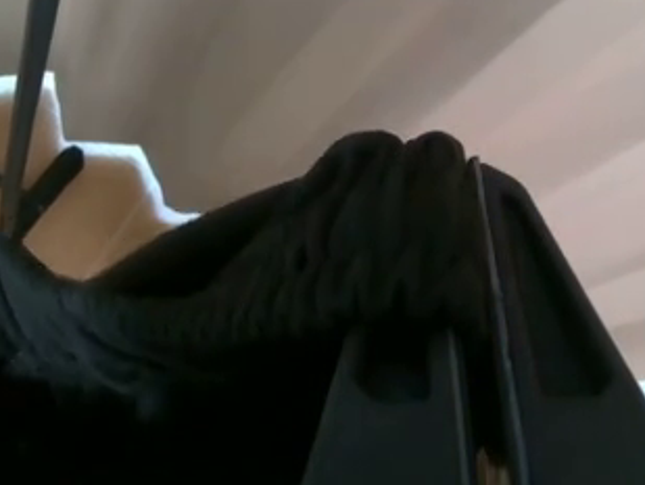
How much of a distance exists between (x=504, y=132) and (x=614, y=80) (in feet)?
0.511

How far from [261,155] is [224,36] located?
8.99 inches

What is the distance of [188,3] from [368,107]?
0.256 metres

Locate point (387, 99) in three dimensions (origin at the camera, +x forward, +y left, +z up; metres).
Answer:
(0.827, -0.081, 0.175)

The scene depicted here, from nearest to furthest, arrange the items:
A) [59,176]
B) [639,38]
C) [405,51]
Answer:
[639,38] → [405,51] → [59,176]

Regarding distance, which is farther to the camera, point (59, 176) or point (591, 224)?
point (59, 176)

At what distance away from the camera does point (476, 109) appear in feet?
2.482

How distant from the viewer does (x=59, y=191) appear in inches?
47.22

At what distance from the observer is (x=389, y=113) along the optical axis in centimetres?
83.8

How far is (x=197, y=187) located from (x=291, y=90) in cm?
41.0

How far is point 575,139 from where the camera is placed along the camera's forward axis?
28.70 inches

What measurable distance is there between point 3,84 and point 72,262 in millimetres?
341

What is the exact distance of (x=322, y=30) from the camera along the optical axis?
77.3cm

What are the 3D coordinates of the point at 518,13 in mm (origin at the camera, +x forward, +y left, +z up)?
(629, -189, 220)

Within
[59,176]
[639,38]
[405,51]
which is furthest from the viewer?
[59,176]

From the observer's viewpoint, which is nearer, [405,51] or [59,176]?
[405,51]

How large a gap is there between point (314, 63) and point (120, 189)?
571 millimetres

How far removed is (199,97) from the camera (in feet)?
3.326

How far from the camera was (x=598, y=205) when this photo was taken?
808 millimetres

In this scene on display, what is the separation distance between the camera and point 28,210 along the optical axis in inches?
45.49

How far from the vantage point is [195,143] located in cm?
112.3

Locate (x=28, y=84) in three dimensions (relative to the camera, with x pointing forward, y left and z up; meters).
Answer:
(0.685, 0.280, 0.153)

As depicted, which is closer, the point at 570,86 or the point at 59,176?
the point at 570,86
